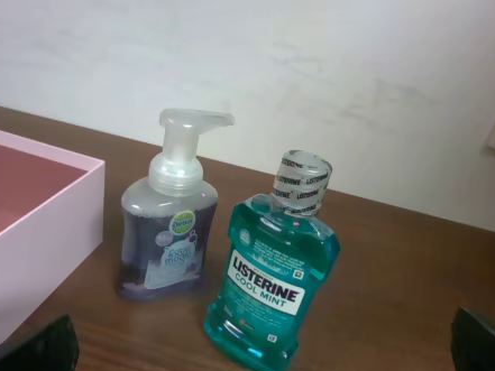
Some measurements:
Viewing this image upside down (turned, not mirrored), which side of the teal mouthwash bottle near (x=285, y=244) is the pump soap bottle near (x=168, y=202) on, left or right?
right
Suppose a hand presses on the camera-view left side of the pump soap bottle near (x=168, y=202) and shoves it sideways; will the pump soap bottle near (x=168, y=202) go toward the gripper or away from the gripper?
toward the gripper
